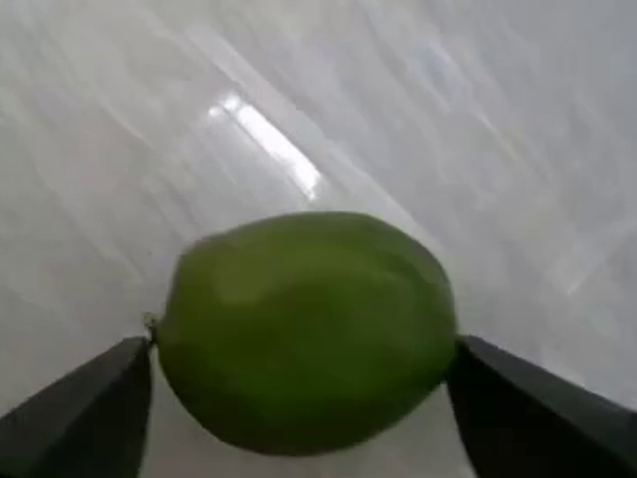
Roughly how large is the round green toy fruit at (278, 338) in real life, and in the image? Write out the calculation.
Physical size ≈ 5.0 cm
Edges: (159, 363), (451, 304)
Apparent size = √((451 - 159)² + (363 - 304)²) = 298 px
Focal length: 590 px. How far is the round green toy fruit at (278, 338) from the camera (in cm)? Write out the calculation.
Distance from the camera = focal length × physical size / apparent size = 590 × 5.0 / 298 = 9.9 cm
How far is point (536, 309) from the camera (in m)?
0.125
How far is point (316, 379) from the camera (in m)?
0.093
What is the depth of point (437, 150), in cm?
12.8
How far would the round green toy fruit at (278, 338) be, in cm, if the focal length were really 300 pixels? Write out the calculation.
Distance from the camera = focal length × physical size / apparent size = 300 × 5.0 / 298 = 5.0 cm
